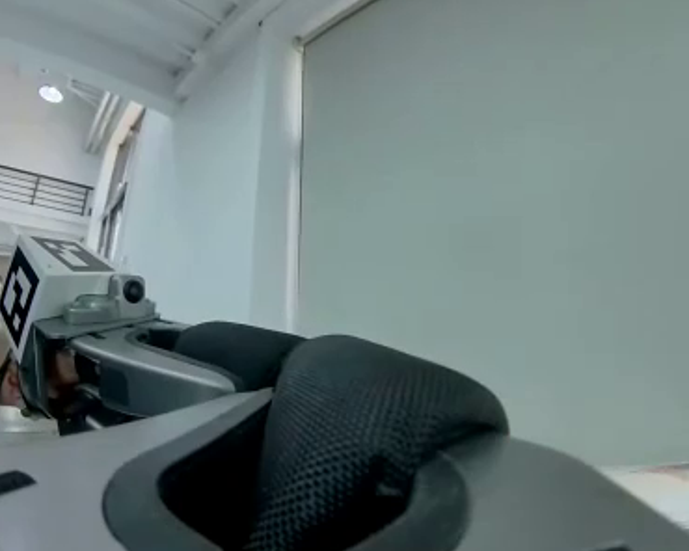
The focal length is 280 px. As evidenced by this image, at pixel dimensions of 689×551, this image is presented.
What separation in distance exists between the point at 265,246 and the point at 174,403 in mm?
1054

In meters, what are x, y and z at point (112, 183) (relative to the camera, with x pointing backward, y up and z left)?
(-5.229, 2.236, 5.606)

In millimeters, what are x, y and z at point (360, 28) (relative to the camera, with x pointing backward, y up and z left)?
(-1155, 1242, -135)

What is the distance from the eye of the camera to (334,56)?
1.234 meters

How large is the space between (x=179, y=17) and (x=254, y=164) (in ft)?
4.987

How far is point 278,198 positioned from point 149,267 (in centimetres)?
133.0

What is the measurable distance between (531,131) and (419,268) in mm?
555

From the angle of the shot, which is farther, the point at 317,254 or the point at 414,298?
the point at 317,254

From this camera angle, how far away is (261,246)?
1.106 meters

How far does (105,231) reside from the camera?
471.7 cm

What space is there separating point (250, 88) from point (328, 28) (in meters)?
0.589

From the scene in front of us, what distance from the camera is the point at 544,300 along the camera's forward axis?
0.715 m

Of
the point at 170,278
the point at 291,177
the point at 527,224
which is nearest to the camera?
the point at 527,224

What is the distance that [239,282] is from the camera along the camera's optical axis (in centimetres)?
110.3

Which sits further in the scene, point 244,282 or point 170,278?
point 170,278

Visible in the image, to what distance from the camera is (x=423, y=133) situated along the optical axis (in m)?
0.952

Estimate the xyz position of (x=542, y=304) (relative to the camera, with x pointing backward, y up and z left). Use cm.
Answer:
(-71.5, -8.3, -53.8)

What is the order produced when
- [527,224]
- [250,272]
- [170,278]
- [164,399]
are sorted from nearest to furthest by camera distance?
1. [164,399]
2. [527,224]
3. [250,272]
4. [170,278]

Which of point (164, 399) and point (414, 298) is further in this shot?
point (414, 298)

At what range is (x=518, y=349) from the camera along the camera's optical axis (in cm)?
73.8

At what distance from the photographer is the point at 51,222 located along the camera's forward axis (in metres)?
4.735

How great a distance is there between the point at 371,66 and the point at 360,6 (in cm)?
48.1

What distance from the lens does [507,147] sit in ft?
2.594
